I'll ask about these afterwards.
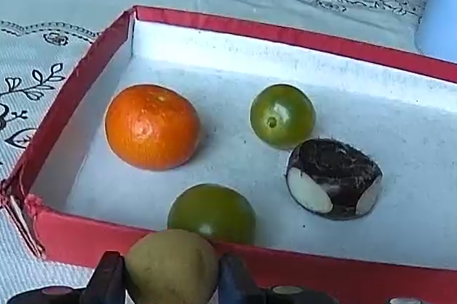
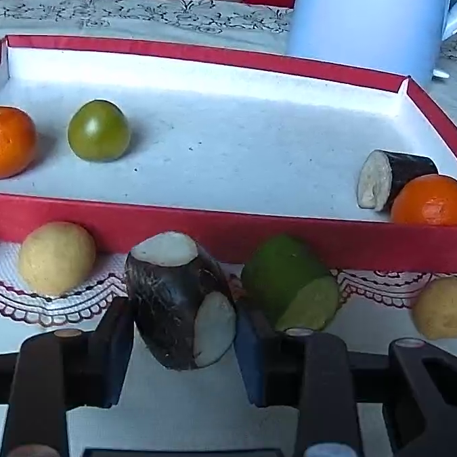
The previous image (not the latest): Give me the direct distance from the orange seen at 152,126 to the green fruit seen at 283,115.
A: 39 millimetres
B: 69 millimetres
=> B
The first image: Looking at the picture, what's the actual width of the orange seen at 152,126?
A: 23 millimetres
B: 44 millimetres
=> B
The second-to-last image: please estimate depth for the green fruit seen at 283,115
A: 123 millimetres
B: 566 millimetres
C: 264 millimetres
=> C
